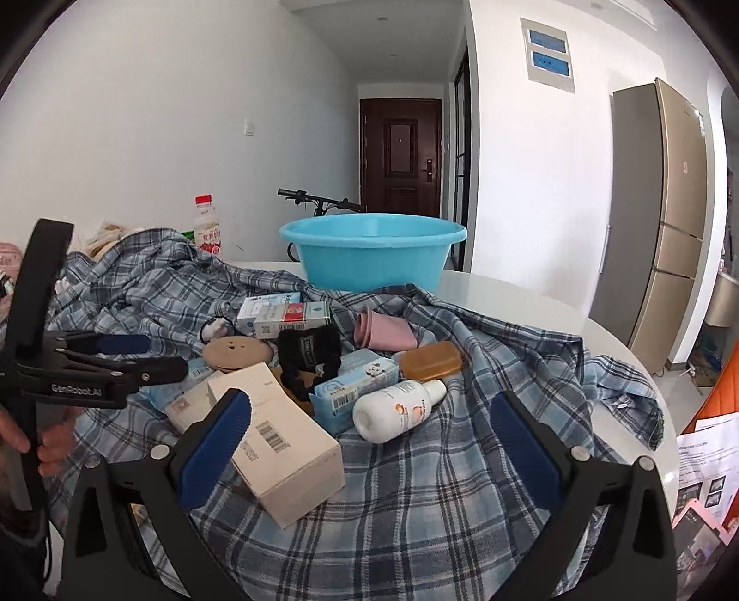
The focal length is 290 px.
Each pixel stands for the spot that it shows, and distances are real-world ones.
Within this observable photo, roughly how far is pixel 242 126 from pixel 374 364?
5.080ft

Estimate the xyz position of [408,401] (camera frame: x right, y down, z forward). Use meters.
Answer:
(0.030, 0.069, 0.205)

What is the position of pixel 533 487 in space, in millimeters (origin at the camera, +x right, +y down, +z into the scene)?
(51, 55, 64)

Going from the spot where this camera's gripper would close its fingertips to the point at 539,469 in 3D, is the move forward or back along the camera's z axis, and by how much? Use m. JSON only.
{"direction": "back", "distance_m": 0.066}

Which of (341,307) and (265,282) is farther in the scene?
(265,282)

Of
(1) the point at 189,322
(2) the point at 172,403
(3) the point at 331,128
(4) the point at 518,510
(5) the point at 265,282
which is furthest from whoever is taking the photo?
(3) the point at 331,128

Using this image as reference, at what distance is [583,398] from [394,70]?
4.069 metres

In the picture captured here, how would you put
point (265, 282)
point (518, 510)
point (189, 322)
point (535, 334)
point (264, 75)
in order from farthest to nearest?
1. point (264, 75)
2. point (265, 282)
3. point (189, 322)
4. point (535, 334)
5. point (518, 510)

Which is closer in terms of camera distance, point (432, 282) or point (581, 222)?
point (432, 282)

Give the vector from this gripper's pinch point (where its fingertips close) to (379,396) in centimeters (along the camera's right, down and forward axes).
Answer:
(0.7, 2.8, 7.3)

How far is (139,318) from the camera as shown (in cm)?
34.6

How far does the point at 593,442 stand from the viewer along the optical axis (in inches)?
6.11

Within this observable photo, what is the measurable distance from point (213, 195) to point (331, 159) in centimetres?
191.6

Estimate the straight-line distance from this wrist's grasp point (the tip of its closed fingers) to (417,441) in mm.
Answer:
100

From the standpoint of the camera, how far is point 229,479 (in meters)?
0.169

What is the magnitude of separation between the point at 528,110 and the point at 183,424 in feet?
6.131

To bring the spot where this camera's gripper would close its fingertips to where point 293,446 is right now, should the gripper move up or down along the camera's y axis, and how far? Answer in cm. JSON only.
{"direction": "down", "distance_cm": 4.2}

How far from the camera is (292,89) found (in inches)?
62.00

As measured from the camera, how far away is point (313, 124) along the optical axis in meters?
2.068

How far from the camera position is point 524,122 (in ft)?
3.820

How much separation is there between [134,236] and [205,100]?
2.944 feet

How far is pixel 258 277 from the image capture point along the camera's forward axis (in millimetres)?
438

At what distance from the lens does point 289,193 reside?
1391 mm

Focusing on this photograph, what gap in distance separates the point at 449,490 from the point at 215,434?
168mm

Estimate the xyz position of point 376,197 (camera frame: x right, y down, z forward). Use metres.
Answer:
(0.122, -1.700, 4.089)

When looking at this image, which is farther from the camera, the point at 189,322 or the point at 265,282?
the point at 265,282

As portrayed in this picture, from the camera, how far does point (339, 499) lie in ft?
0.537
